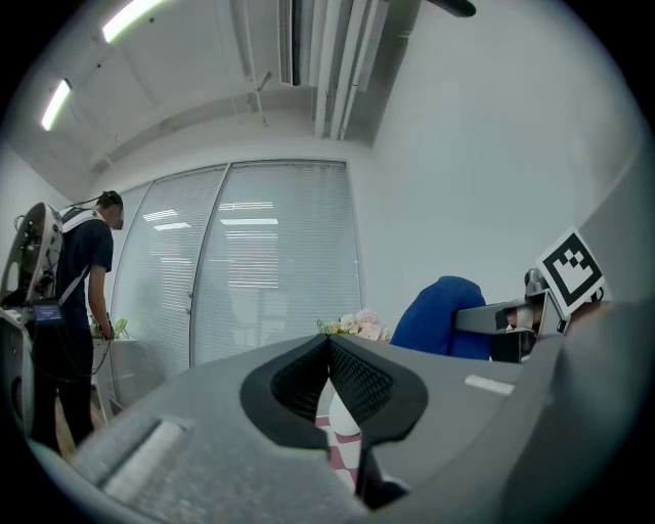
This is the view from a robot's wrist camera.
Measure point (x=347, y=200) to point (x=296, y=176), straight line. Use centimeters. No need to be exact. 48 centimeters
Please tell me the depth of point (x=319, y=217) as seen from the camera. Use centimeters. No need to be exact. 108 centimeters
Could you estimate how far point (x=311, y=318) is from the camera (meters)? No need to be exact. 0.86 meters
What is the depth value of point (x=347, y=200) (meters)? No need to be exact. 1.15 meters
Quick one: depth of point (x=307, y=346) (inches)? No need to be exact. 3 inches
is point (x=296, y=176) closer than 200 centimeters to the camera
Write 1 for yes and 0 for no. 1
